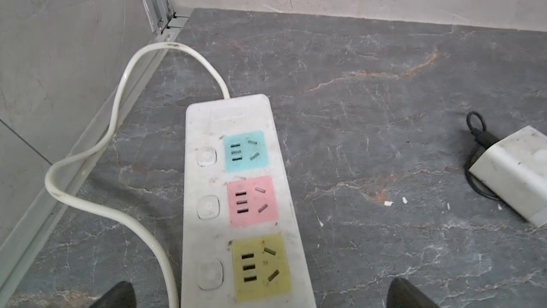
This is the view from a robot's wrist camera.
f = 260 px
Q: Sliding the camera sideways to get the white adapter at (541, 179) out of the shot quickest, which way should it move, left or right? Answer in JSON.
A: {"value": "left"}
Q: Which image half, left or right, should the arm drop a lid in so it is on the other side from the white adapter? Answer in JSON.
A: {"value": "left"}
